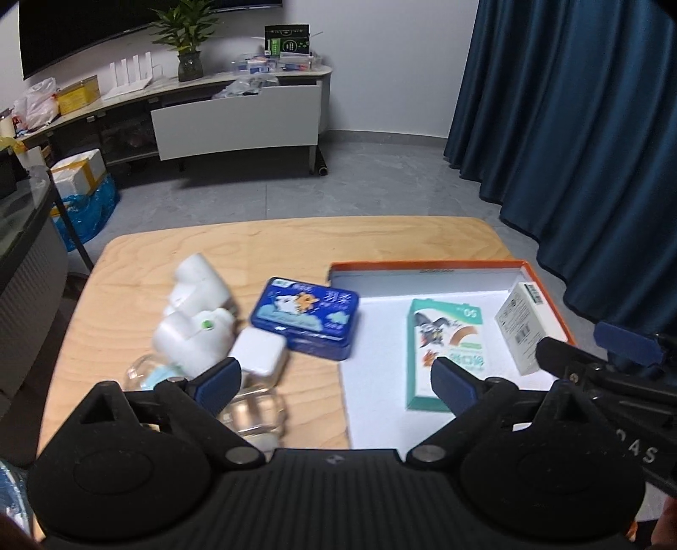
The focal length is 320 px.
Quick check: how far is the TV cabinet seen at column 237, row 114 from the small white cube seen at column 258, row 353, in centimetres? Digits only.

96.1

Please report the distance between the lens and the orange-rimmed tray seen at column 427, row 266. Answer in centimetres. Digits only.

30.4

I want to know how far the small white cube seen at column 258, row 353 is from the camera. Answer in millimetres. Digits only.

245

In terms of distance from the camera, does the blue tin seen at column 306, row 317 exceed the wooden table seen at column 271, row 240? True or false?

False

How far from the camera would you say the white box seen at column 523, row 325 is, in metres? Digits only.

0.268

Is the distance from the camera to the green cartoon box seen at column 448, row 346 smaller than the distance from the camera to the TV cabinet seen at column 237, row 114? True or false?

True

